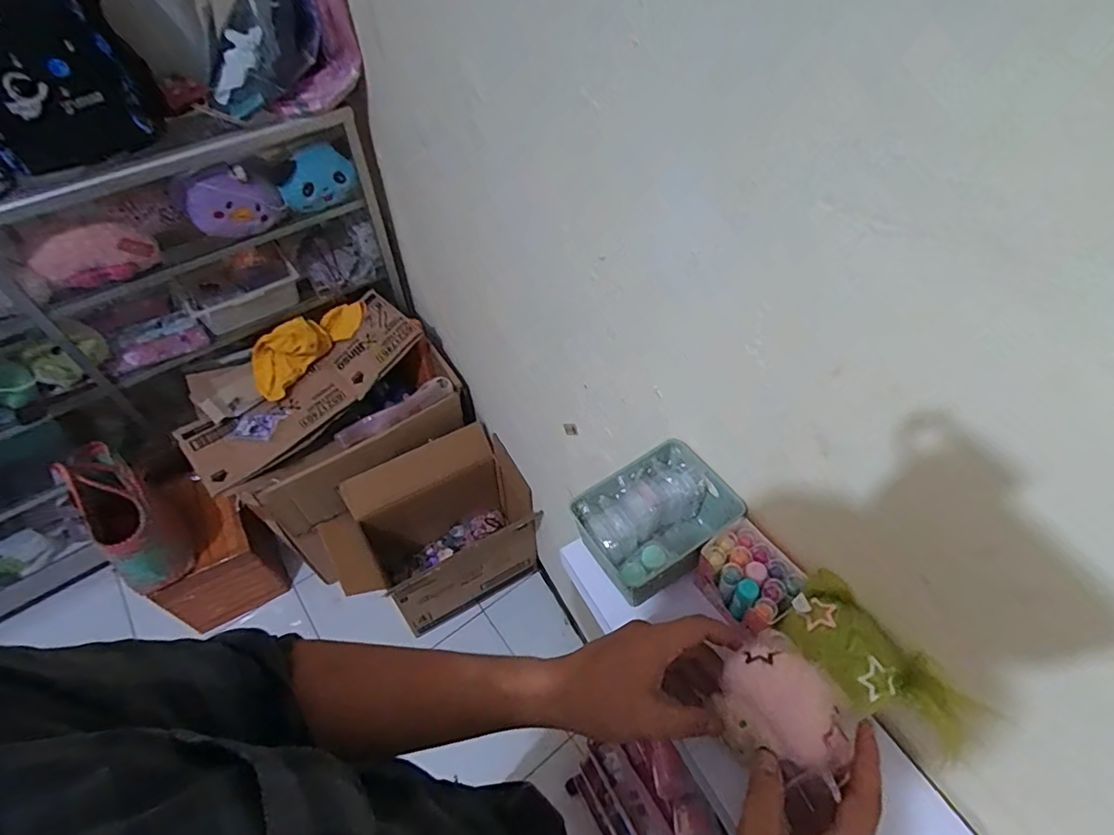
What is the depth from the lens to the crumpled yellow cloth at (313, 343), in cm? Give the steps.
Edges: (258, 393), (361, 301)
True size parallel to the image plane ~ 35.5 cm
Size in pixels = sqrt((361 - 258)**2 + (393 - 301)**2) = 138 px
Focal length ~ 550 px
Depth = focal length * true size / size in pixels = 550 * 35.5 / 138 = 141.5 cm
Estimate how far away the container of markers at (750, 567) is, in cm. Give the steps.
Edges: (706, 542), (783, 614)
True size parallel to the image plane ~ 9.8 cm
Size in pixels = sqrt((783 - 706)**2 + (614 - 542)**2) = 105 px
Depth = focal length * true size / size in pixels = 550 * 9.8 / 105 = 51.3 cm
